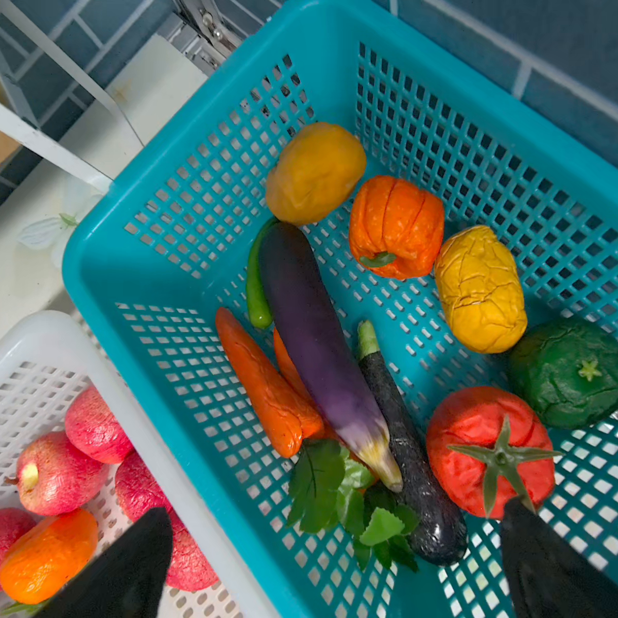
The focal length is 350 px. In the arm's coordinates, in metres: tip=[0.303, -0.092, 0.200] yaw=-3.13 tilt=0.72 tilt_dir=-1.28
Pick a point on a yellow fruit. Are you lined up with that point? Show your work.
Yellow fruit: at (316, 174)
Spot straight below the gripper: (375, 453)
Offset right in the picture ≈ -0.035 m
Offset up in the picture ≈ 0.183 m
Picture right, in the arm's axes = (cos(yaw), sin(yaw)) = (cos(-3.13), sin(-3.13)) = (-1.000, -0.012)
Picture up, in the arm's axes = (-sin(yaw), cos(yaw)) = (0.012, -1.000)
Move = offset right * picture right + offset up * picture up = -0.035 * (-1.000, -0.012) + 0.183 * (0.012, -1.000) = (0.037, -0.183) m
New position = tip + move = (0.303, -0.092) + (0.037, -0.183) = (0.340, -0.275) m
Distance to move = sqrt(0.037^2 + (-0.183)^2) = 0.187 m
Lined up (within 0.02 m)? 0.187 >= 0.02, so no
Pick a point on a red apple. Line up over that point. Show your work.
Red apple: at (96, 434)
Spot straight below the gripper: (375, 453)
Offset right in the picture ≈ -0.201 m
Offset up in the picture ≈ 0.009 m
Picture right, in the arm's axes = (cos(yaw), sin(yaw)) = (cos(-3.13), sin(-3.13)) = (-1.000, -0.012)
Picture up, in the arm's axes = (-sin(yaw), cos(yaw)) = (0.012, -1.000)
Move = offset right * picture right + offset up * picture up = -0.201 * (-1.000, -0.012) + 0.009 * (0.012, -1.000) = (0.201, -0.007) m
New position = tip + move = (0.303, -0.092) + (0.201, -0.007) = (0.504, -0.099) m
Distance to move = sqrt(0.201^2 + (-0.007)^2) = 0.201 m
Lined up to begin with (within 0.02 m)? 0.201 >= 0.02, so no
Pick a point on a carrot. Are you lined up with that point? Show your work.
Carrot: at (292, 421)
Spot straight below the gripper: (375, 453)
Offset right in the picture ≈ -0.052 m
Offset up in the picture ≈ 0.019 m
Picture right, in the arm's axes = (cos(yaw), sin(yaw)) = (cos(-3.13), sin(-3.13)) = (-1.000, -0.012)
Picture up, in the arm's axes = (-sin(yaw), cos(yaw)) = (0.012, -1.000)
Move = offset right * picture right + offset up * picture up = -0.052 * (-1.000, -0.012) + 0.019 * (0.012, -1.000) = (0.052, -0.018) m
New position = tip + move = (0.303, -0.092) + (0.052, -0.018) = (0.355, -0.110) m
Distance to move = sqrt(0.052^2 + (-0.018)^2) = 0.055 m
Lined up (within 0.02 m)? 0.055 >= 0.02, so no
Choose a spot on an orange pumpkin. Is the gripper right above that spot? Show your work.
Orange pumpkin: at (398, 215)
Spot straight below the gripper: (375, 453)
Offset right in the picture ≈ 0.023 m
Offset up in the picture ≈ 0.144 m
Picture right, in the arm's axes = (cos(yaw), sin(yaw)) = (cos(-3.13), sin(-3.13)) = (-1.000, -0.012)
Picture up, in the arm's axes = (-sin(yaw), cos(yaw)) = (0.012, -1.000)
Move = offset right * picture right + offset up * picture up = 0.023 * (-1.000, -0.012) + 0.144 * (0.012, -1.000) = (-0.021, -0.144) m
New position = tip + move = (0.303, -0.092) + (-0.021, -0.144) = (0.282, -0.236) m
Distance to move = sqrt((-0.021)^2 + (-0.144)^2) = 0.146 m
Lined up (within 0.02 m)? 0.146 >= 0.02, so no
